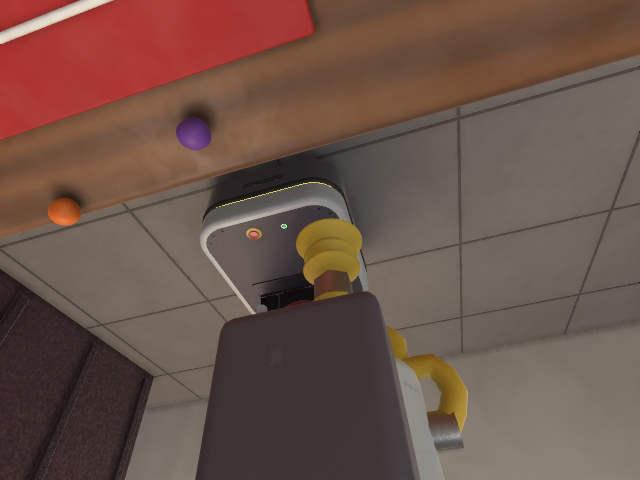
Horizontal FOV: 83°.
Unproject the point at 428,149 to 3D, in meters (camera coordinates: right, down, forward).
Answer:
(0.369, -0.308, 1.221)

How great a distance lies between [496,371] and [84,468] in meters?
2.206

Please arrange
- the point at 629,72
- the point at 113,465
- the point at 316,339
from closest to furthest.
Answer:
the point at 316,339 < the point at 629,72 < the point at 113,465

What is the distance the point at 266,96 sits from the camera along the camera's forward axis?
286 mm

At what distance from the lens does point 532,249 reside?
1.606 metres

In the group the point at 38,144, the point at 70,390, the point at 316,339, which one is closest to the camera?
the point at 316,339

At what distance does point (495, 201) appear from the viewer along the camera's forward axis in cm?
139.8

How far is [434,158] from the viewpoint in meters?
1.247

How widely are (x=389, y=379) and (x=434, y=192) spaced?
1378 mm

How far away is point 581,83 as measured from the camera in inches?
42.70

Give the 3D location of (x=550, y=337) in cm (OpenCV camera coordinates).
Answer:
(139.1, 58.8, 216.7)

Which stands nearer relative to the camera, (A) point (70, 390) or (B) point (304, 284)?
(B) point (304, 284)

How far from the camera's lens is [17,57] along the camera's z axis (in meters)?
0.252

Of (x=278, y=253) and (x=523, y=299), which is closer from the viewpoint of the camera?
(x=278, y=253)

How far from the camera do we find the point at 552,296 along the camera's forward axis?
73.74 inches

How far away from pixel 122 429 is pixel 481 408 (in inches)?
77.68

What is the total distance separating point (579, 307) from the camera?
1.960 metres

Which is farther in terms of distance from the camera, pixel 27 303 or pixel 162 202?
pixel 27 303

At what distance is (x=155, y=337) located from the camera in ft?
6.410

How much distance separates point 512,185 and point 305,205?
2.719 feet

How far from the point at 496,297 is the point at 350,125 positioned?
1.825 meters

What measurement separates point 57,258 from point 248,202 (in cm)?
97.7

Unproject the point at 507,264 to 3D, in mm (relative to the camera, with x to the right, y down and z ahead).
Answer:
(872, 114, 1671)
